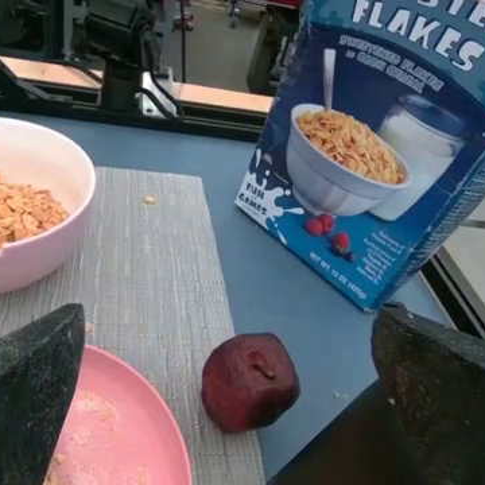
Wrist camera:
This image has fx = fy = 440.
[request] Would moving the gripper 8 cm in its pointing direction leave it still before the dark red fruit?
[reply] Yep.
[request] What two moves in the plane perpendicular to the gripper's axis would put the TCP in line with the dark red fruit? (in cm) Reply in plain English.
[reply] The in-plane displacement between the gripper axis and the dark red fruit amounts to 3.1 cm right and 12.0 cm down.
